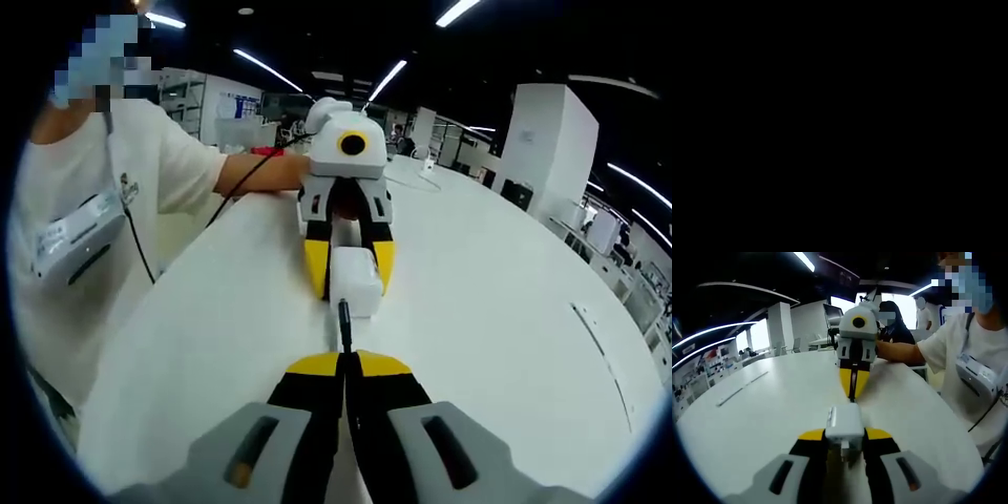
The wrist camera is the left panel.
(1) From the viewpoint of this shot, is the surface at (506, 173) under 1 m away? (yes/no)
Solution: No
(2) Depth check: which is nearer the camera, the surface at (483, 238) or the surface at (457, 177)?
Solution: The surface at (483, 238)
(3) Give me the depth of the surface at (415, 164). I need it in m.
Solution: 1.180 m
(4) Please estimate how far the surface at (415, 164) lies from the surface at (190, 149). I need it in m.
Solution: 1.180 m
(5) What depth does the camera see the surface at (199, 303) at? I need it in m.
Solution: 0.142 m
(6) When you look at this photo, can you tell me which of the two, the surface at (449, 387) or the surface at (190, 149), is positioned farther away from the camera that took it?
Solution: The surface at (190, 149)
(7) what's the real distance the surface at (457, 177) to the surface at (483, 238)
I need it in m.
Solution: 1.073 m
